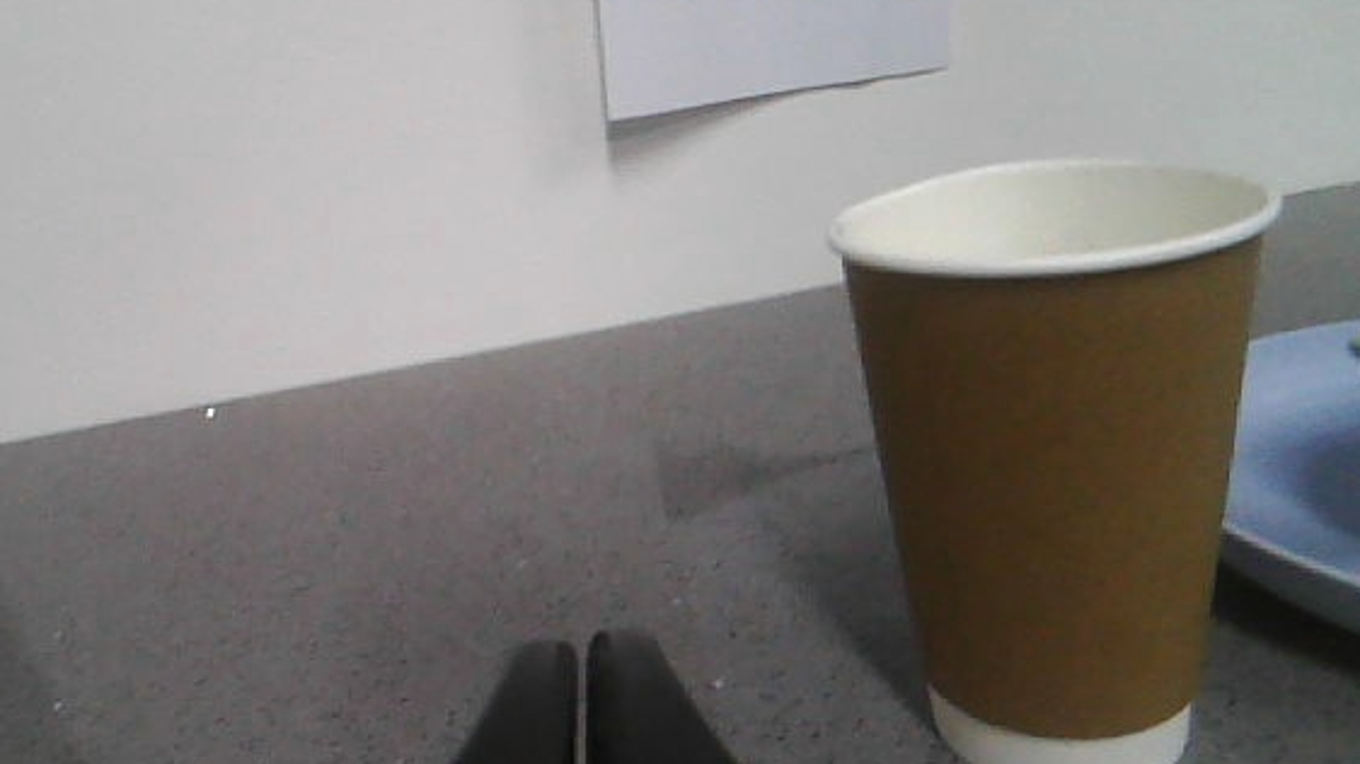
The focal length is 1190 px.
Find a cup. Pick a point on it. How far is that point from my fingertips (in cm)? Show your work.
Where the fingertips would meet: pixel (582, 708), depth ≈ 12.0 cm
Cup: pixel (1053, 470), depth ≈ 23.5 cm
Forward = object depth − fingertip depth = 23.5 − 12.0 = 11.5 cm
Right of the fingertips ≈ 9.2 cm
Down from the fingertips ≈ -1.8 cm
Distance = √(forward² + right² + down²) = √(11.5² + 9.2² + (-1.8)²) = 14.8 cm
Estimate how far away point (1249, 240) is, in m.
0.221
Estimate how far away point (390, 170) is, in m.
0.636
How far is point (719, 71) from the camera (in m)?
0.634
